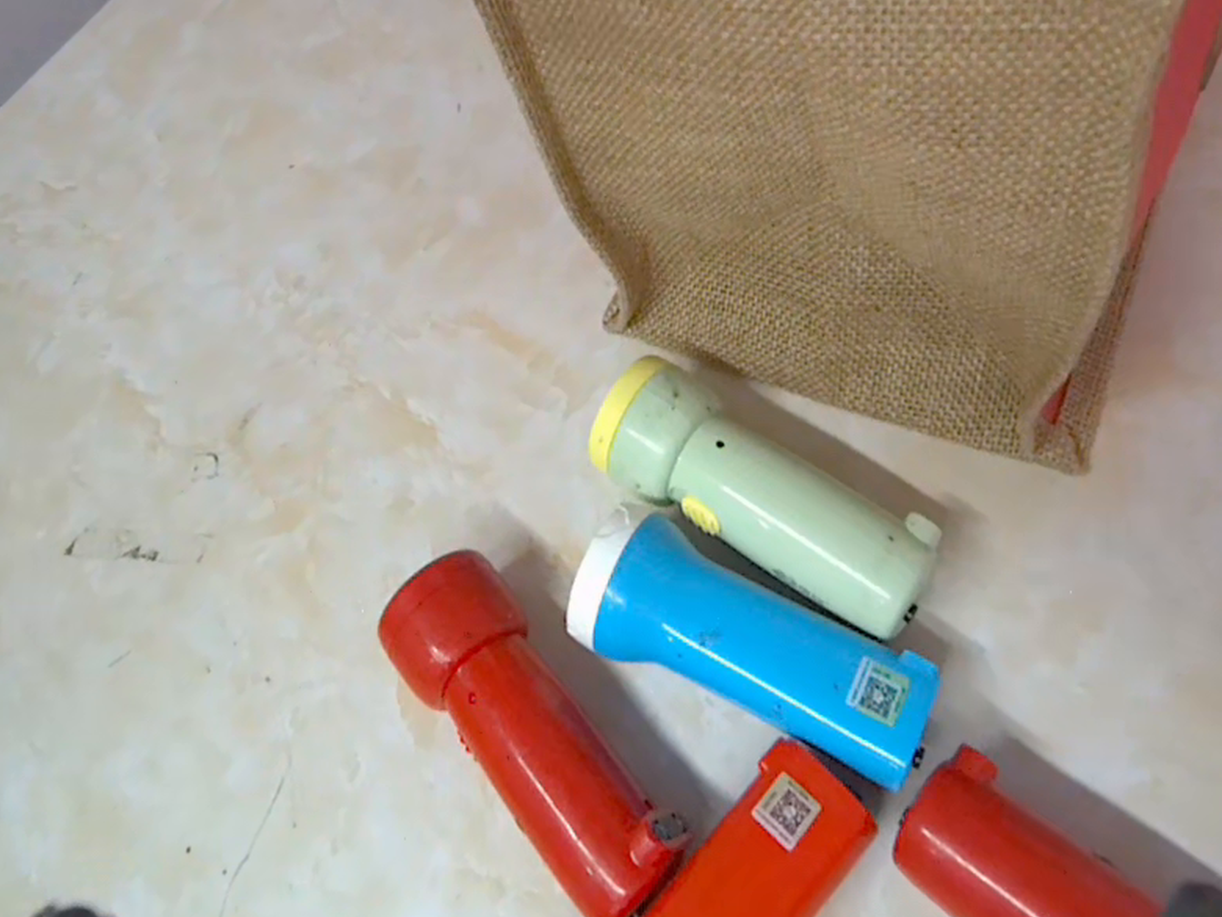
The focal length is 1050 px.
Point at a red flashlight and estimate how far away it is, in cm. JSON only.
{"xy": [459, 649], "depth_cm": 34.8}
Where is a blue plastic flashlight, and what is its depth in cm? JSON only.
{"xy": [658, 604], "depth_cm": 33.8}
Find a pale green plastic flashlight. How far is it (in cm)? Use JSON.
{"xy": [679, 453], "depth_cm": 36.3}
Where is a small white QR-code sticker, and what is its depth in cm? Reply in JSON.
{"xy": [784, 812], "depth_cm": 31.1}
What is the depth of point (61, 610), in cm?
44.1
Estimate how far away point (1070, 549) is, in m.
0.354
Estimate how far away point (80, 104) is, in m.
0.587
